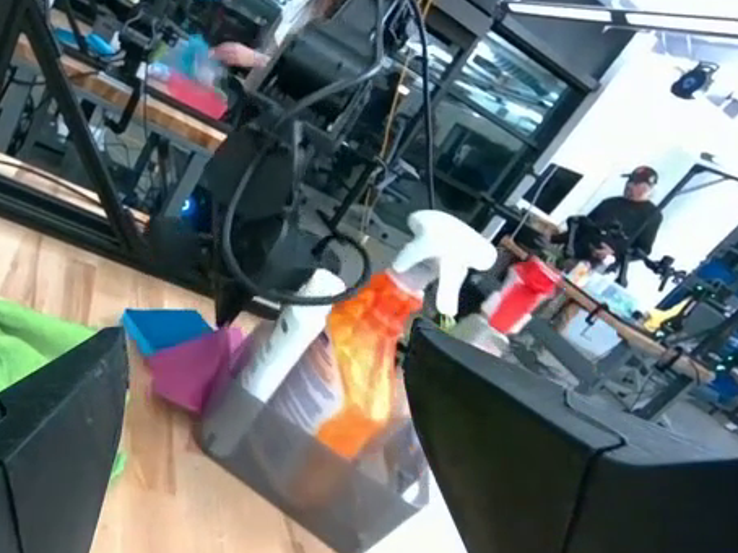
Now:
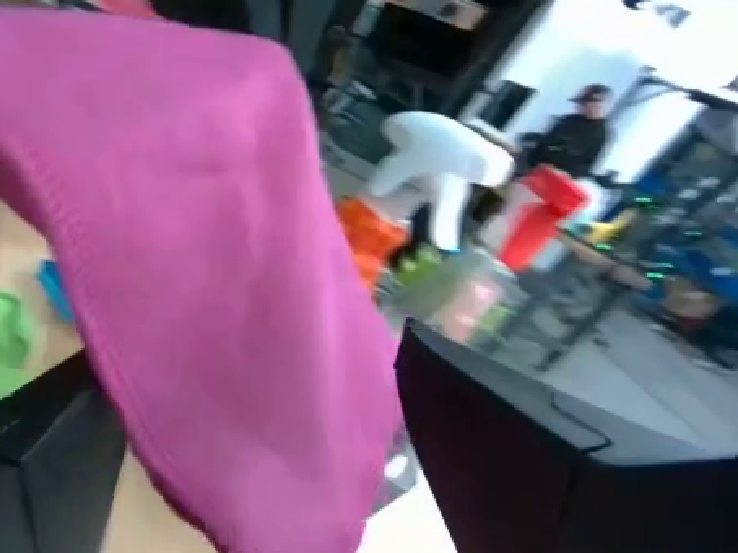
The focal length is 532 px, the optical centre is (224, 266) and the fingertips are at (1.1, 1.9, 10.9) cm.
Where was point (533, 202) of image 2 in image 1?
[517, 283]
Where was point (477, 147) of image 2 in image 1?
[472, 240]
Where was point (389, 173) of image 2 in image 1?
[408, 254]
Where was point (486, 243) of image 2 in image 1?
[486, 313]
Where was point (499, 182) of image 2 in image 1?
[491, 268]
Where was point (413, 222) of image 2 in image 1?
[425, 293]
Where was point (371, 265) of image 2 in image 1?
[393, 326]
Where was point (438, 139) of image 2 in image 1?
[443, 232]
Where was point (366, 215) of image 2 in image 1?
[390, 286]
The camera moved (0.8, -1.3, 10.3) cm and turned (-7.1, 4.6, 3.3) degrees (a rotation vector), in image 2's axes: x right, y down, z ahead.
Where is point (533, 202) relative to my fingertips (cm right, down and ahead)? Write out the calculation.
Same point in image 1: (517, 283)
Lens distortion: small
With the camera's turn undone = (517, 283) rotated by (7.1, -4.6, -3.3) degrees = (464, 202)
Disparity in x = 464 - 533 = -69 px
Pixels from centre = 464 - 224 = 240 px
Depth = (focal length · move right - pixels from centre · move ahead) / disparity = (532 · 0.8 - 240 · 10.3) / (-69) = (425.6 - 2472) / (-69) = -2046.4 / (-69) = 29.7 cm
Right of the camera ≈ 17.5 cm
Down from the camera ≈ -3.6 cm
Offset = (right, down, depth) - fingertips = (17.5, -3.6, 29.7) - (1.1, 1.9, 10.9) = (16.4, -5.5, 18.8) cm
Between the fingers? no
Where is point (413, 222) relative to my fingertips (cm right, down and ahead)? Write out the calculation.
Same point in image 1: (425, 293)
Lens distortion: small
With the camera's turn undone = (425, 293) rotated by (7.1, -4.6, -3.3) degrees = (377, 217)
Disparity in x = 377 - 413 = -36 px
Pixels from centre = 377 - 224 = 153 px
Depth = (focal length · move right - pixels from centre · move ahead) / disparity = (532 · 0.8 - 153 · 10.3) / (-36) = (425.6 - 1575.9) / (-36) = -1150.3 / (-36) = 32.0 cm
Right of the camera = (x - centre x) · depth / focal length = (413 - 224) · 32.0 / 532 = 11.4 cm
Down from the camera = (y - centre y) · depth / focal length = (222 - 266) · 32.0 / 532 = -2.6 cm
Offset = (right, down, depth) - fingertips = (11.4, -2.6, 32.0) - (1.1, 1.9, 10.9) = (10.3, -4.5, 21.1) cm
Between the fingers? no
